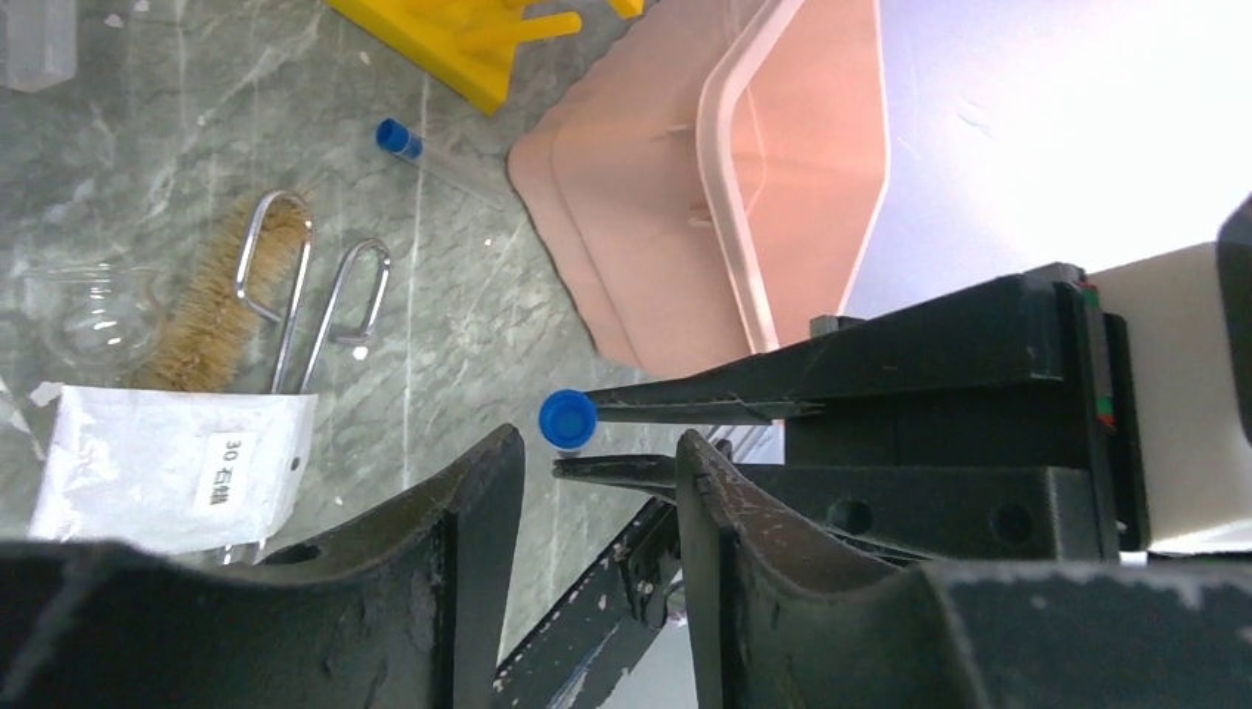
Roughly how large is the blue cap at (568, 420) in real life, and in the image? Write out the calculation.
Real size ≈ 1.3 cm
Edges: (568, 390), (568, 449)
Apparent size = 449 - 390 = 59 px
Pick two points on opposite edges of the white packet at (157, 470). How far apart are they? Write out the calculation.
Real size ≈ 9.2 cm
Edges: (44, 467), (302, 476)
Apparent size = √((302 - 44)² + (476 - 467)²) = 258 px
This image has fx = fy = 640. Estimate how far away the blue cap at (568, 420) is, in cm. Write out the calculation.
Distance from the camera = focal length × real size / apparent size = 640 × 1.3 / 59 = 14.1 cm
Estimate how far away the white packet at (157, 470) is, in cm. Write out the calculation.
Distance from the camera = focal length × real size / apparent size = 640 × 9.2 / 258 = 22.8 cm
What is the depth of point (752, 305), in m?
0.32
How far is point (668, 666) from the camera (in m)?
0.60
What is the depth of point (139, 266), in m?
0.22
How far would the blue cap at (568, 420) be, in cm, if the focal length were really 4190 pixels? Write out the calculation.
Distance from the camera = focal length × real size / apparent size = 4190 × 1.3 / 59 = 92.3 cm
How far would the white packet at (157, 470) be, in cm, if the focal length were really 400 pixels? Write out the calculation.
Distance from the camera = focal length × real size / apparent size = 400 × 9.2 / 258 = 14.3 cm
